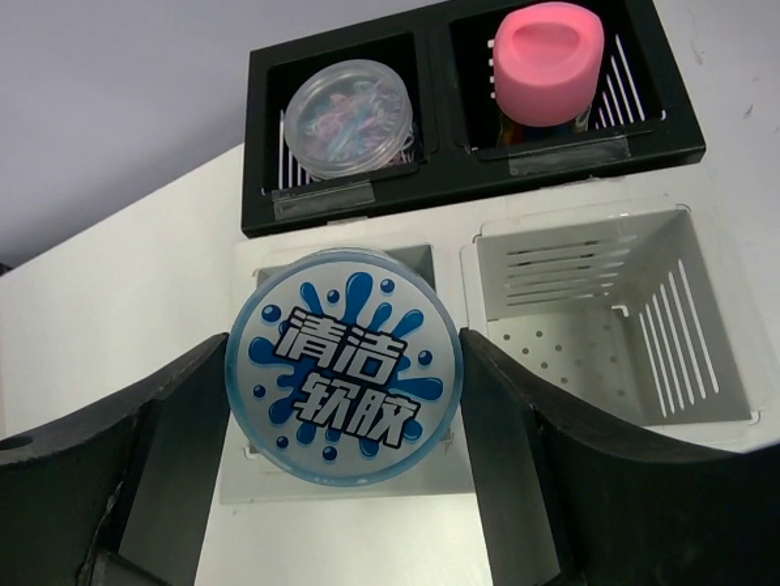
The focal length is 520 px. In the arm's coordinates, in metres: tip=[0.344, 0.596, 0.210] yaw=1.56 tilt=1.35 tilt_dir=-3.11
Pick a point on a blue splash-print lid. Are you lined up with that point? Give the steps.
Blue splash-print lid: pixel (342, 379)
Where the gripper would land if lowered straight down: (346, 342)
Offset right in the picture ≈ 0.002 m
Offset up in the picture ≈ -0.014 m
Picture right, in the arm's axes = (cos(yaw), sin(yaw)) = (cos(1.56), sin(1.56)) = (0.011, 1.000)
Picture up, in the arm's axes = (-sin(yaw), cos(yaw)) = (-1.000, 0.011)
Move = offset right × picture right + offset up × picture up = 0.002 × (0.011, 1.000) + (-0.014) × (-1.000, 0.011) = (0.014, 0.002) m
New position = tip + move = (0.344, 0.596) + (0.014, 0.002) = (0.358, 0.598) m
Length of the move = √(0.014² + 0.002²) = 0.014 m
Lined up (within 0.02 m)? 0.014 < 0.02, so yes
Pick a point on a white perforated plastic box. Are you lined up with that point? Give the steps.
White perforated plastic box: pixel (676, 338)
Where the gripper would land if lowered straight down: (346, 342)
Offset right in the picture ≈ 0.114 m
Offset up in the picture ≈ 0.018 m
Picture right, in the arm's axes = (cos(yaw), sin(yaw)) = (cos(1.56), sin(1.56)) = (0.011, 1.000)
Picture up, in the arm's axes = (-sin(yaw), cos(yaw)) = (-1.000, 0.011)
Move = offset right × picture right + offset up × picture up = 0.114 × (0.011, 1.000) + 0.018 × (-1.000, 0.011) = (-0.017, 0.114) m
New position = tip + move = (0.344, 0.596) + (-0.017, 0.114) = (0.327, 0.710) m
Length of the move = √((-0.017)² + 0.114²) = 0.115 m
Lined up (within 0.02 m)? 0.115 ≥ 0.02, so no
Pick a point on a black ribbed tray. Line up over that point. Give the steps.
Black ribbed tray: pixel (467, 183)
Where the gripper would land if lowered straight down: (346, 342)
Offset right in the picture ≈ 0.039 m
Offset up in the picture ≈ 0.076 m
Picture right, in the arm's axes = (cos(yaw), sin(yaw)) = (cos(1.56), sin(1.56)) = (0.011, 1.000)
Picture up, in the arm's axes = (-sin(yaw), cos(yaw)) = (-1.000, 0.011)
Move = offset right × picture right + offset up × picture up = 0.039 × (0.011, 1.000) + 0.076 × (-1.000, 0.011) = (-0.076, 0.040) m
New position = tip + move = (0.344, 0.596) + (-0.076, 0.040) = (0.268, 0.636) m
Length of the move = √((-0.076)² + 0.040²) = 0.086 m
Lined up before moving (within 0.02 m)? 0.086 ≥ 0.02, so no
